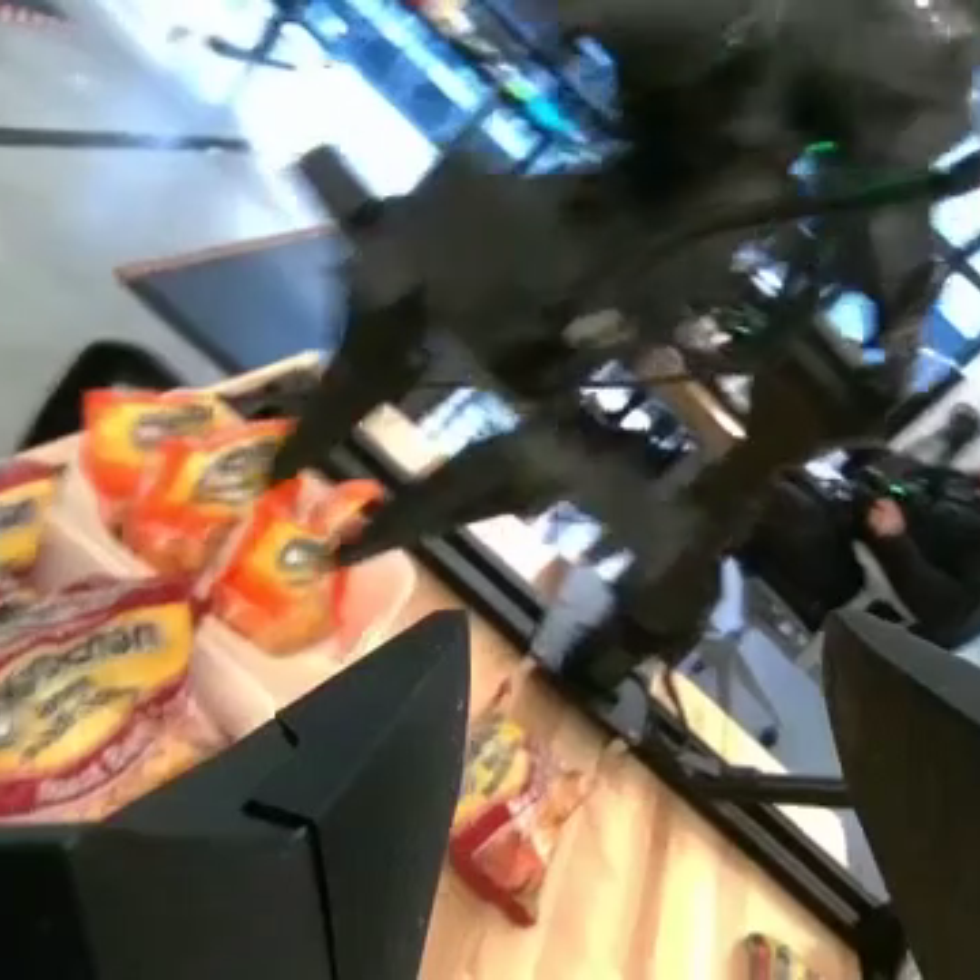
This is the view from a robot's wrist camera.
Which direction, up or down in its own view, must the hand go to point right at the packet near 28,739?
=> Down.
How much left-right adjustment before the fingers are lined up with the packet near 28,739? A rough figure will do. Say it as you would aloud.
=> Twenty-two centimetres left.
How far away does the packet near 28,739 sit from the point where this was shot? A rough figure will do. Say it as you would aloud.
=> Thirty-four centimetres.
